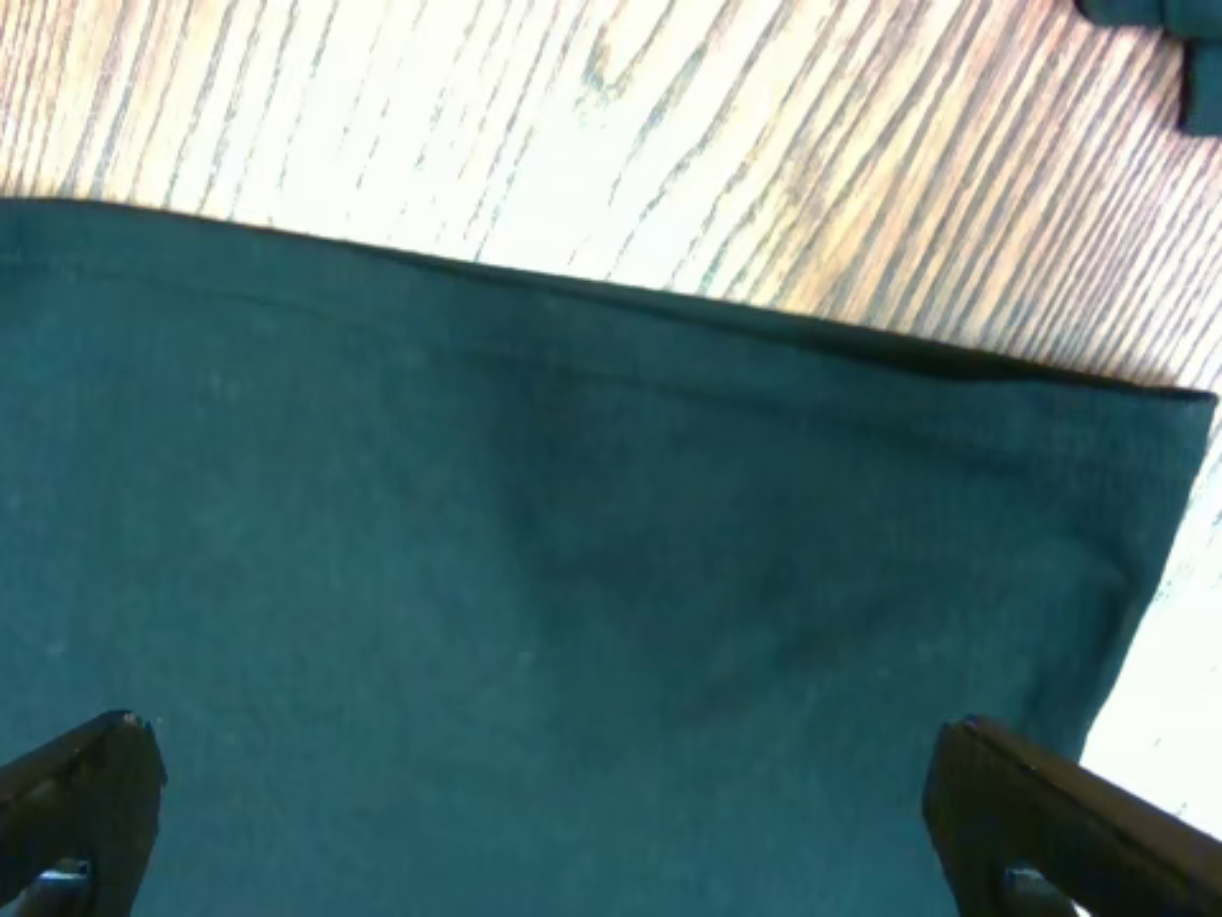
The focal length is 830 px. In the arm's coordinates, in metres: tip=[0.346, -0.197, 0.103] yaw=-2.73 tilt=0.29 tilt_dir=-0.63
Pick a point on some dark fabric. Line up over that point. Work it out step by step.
Dark fabric: at (546, 564)
Going straight down, the gripper lands at: (613, 520)
Error right in the picture ≈ -0.017 m
Error up in the picture ≈ -0.011 m
Picture right, in the arm's axes = (cos(yaw), sin(yaw)) = (cos(-2.73), sin(-2.73)) = (-0.916, -0.400)
Picture up, in the arm's axes = (-sin(yaw), cos(yaw)) = (0.400, -0.916)
Move = error right · picture right + error up · picture up = -0.017 · (-0.916, -0.400) + (-0.011) · (0.400, -0.916) = (0.011, 0.017) m
Target = tip + move = (0.346, -0.197) + (0.011, 0.017) = (0.357, -0.180) m
Length of the move = √(0.011² + 0.017²) = 0.02025 m
Lined up to begin with (within 0.02 m)? 0.02025 ≥ 0.02, so no
